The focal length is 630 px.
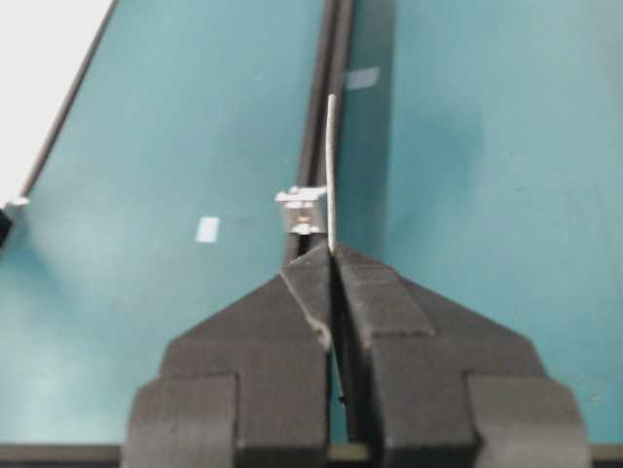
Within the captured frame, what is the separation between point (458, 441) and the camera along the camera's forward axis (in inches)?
2.72

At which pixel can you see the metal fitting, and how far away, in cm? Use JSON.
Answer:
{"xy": [303, 211], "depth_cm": 30.5}

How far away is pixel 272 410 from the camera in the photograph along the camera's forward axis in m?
0.072

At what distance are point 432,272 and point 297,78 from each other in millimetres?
186

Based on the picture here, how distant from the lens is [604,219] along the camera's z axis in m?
0.341

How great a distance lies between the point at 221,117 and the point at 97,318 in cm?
16.2

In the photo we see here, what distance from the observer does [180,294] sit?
13.94 inches

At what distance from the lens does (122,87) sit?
0.469m

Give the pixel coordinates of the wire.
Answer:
(332, 170)

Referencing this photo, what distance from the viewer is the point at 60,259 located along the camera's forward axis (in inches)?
15.06

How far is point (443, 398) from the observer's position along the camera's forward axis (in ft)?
0.244

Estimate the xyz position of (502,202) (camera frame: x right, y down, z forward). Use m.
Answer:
(0.111, -0.023, 0.359)

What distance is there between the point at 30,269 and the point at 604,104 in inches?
14.34

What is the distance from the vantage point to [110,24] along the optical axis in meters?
0.518

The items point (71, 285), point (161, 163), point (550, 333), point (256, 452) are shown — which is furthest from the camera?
point (161, 163)

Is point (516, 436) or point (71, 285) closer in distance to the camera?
point (516, 436)

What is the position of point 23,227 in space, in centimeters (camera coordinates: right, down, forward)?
(-18.0, -1.0, 40.2)

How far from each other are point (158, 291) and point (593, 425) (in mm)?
231

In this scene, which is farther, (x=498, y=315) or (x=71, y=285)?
(x=71, y=285)
